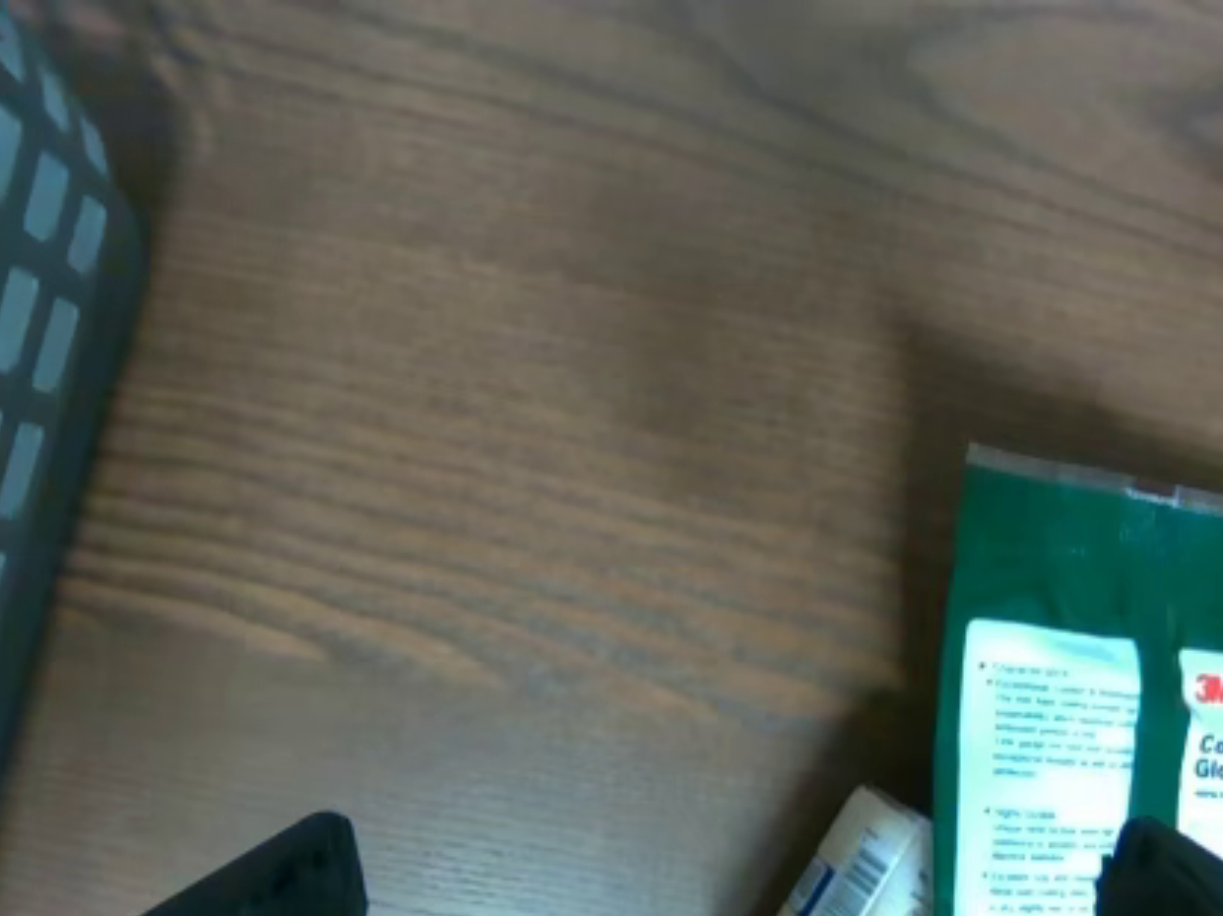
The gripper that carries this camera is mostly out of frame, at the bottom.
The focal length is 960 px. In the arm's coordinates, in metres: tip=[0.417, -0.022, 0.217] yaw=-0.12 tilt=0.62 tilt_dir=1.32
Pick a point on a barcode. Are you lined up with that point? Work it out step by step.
Barcode: at (852, 890)
Where the gripper would land, going straight down: (657, 742)
Error right in the image: about 0.053 m
Error up in the image: about -0.036 m
Image right, in the arm's axes = (cos(yaw), sin(yaw)) = (cos(-0.12), sin(-0.12)) = (0.993, -0.120)
Image up, in the arm's axes = (-sin(yaw), cos(yaw)) = (0.120, 0.993)
Move = error right * image right + error up * image up = 0.053 * (0.993, -0.120) + (-0.036) * (0.120, 0.993) = (0.048, -0.042) m
Target = tip + move = (0.417, -0.022) + (0.048, -0.042) = (0.465, -0.064) m
Distance to move = sqrt(0.048^2 + (-0.042)^2) = 0.064 m
Lined up (within 0.02 m)? 0.064 >= 0.02, so no
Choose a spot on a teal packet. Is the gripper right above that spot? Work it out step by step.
Teal packet: at (1135, 595)
Where the gripper would land, going straight down: (657, 742)
Error right in the image: about 0.129 m
Error up in the image: about 0.045 m
Image right, in the arm's axes = (cos(yaw), sin(yaw)) = (cos(-0.12), sin(-0.12)) = (0.993, -0.120)
Image up, in the arm's axes = (-sin(yaw), cos(yaw)) = (0.120, 0.993)
Move = error right * image right + error up * image up = 0.129 * (0.993, -0.120) + 0.045 * (0.120, 0.993) = (0.133, 0.029) m
Target = tip + move = (0.417, -0.022) + (0.133, 0.029) = (0.550, 0.007) m
Distance to move = sqrt(0.133^2 + 0.029^2) = 0.136 m
Lined up (within 0.02 m)? 0.136 >= 0.02, so no
